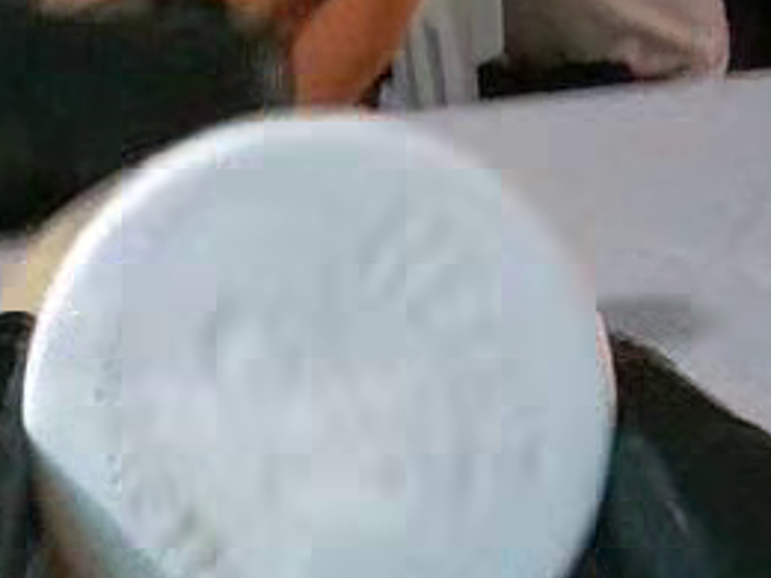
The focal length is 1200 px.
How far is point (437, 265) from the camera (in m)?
0.080
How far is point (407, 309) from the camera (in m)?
0.079
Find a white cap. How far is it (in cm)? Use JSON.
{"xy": [312, 404], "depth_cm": 7.8}
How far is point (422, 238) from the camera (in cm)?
8.0
